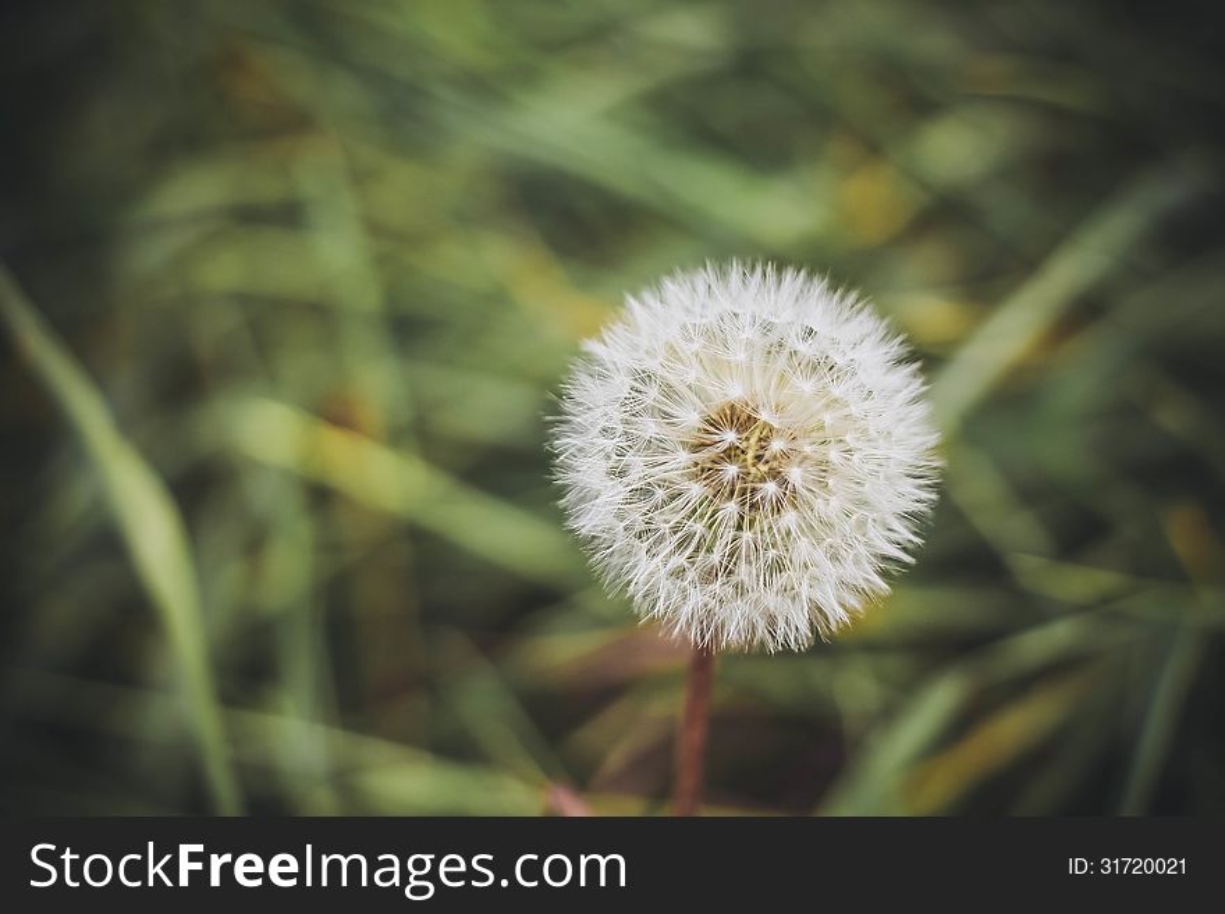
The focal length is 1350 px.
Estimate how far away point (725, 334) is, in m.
0.16
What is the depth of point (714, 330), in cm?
16.2
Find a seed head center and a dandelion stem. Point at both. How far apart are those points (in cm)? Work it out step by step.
Seed head center: at (741, 457), depth ~ 15.7 cm
Dandelion stem: at (693, 732), depth ~ 16.2 cm
Difference in the image plane ~ 3.3 cm
Depth difference = 16.2 - 15.7 = 0.5 cm
Total distance = sqrt(difference in the image plane**2 + depth difference**2) = sqrt(3.3**2 + 0.5**2) = 3.3 cm
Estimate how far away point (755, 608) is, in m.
0.15
